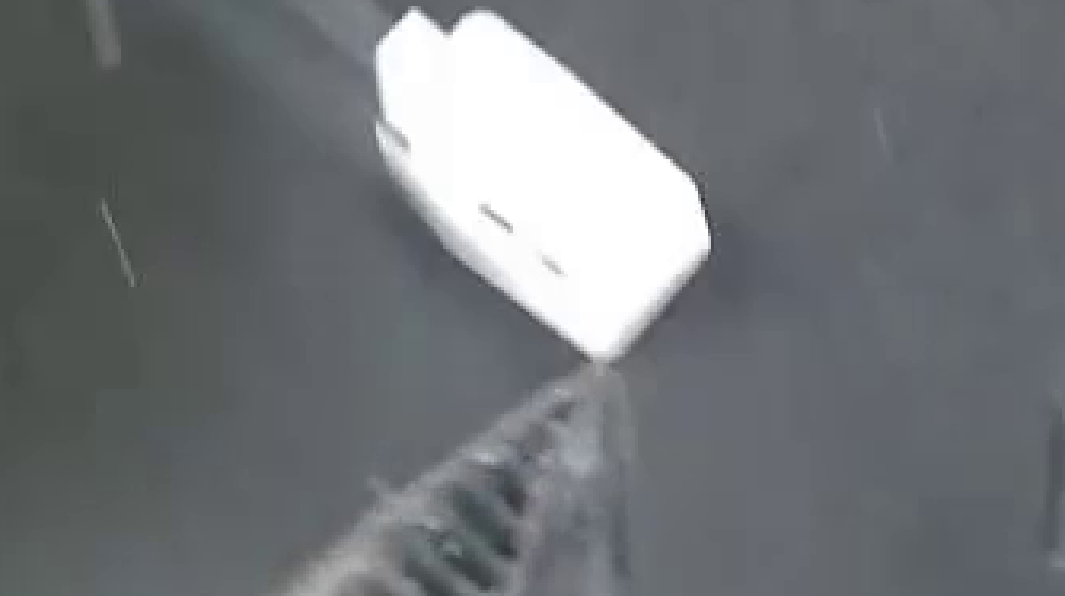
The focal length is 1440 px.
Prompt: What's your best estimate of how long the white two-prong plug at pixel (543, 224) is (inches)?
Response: 2.5 inches

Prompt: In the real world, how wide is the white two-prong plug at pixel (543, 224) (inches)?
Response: 1.4 inches

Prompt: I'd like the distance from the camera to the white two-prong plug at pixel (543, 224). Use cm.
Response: 22.9 centimeters

